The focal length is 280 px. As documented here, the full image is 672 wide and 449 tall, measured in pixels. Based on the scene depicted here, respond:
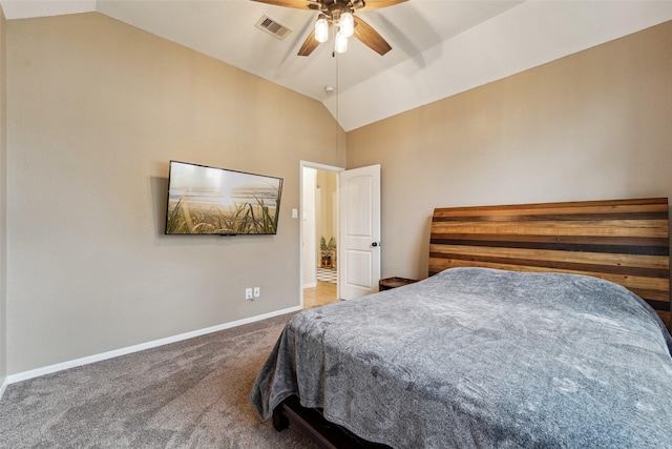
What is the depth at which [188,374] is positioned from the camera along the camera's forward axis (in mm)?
2268

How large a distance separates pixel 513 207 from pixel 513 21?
1667 mm

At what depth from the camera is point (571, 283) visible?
2.04 metres

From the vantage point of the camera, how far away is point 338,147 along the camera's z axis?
178 inches

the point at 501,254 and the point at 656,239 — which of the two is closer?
the point at 656,239

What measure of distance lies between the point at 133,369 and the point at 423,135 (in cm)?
388

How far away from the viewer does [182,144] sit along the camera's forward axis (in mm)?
2967

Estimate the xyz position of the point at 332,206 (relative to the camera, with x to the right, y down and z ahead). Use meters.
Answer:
(-0.10, -0.47, 7.47)

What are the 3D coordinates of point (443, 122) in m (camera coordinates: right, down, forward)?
(1.31, -1.24, 3.41)

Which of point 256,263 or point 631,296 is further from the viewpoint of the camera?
point 256,263

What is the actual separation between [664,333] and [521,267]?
0.92 m

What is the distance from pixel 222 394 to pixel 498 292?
7.20 ft

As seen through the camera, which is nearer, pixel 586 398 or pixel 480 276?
pixel 586 398

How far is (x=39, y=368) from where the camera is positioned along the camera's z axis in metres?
2.25

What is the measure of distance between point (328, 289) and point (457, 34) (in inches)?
165

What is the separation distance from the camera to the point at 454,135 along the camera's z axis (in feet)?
10.9

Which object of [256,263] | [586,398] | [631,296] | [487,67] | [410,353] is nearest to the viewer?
[586,398]

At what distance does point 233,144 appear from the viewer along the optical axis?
3.35m

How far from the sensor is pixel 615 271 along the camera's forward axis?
2141 mm

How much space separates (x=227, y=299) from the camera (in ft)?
10.8

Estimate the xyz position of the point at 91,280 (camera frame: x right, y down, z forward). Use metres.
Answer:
(-2.14, 0.49, 2.47)

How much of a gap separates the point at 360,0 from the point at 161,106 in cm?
219

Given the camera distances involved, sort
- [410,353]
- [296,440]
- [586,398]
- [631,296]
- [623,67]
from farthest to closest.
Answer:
[623,67], [631,296], [296,440], [410,353], [586,398]
